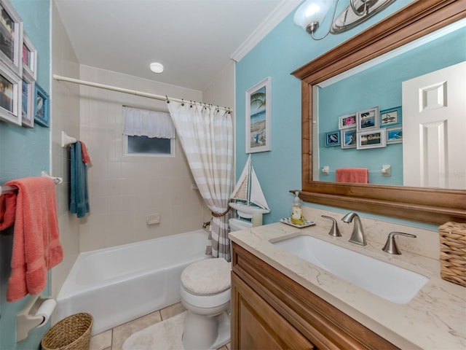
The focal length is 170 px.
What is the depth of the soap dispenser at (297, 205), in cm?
107.9
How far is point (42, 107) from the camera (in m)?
1.025
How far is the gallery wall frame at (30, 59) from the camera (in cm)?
88.2
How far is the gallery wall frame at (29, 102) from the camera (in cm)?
85.5
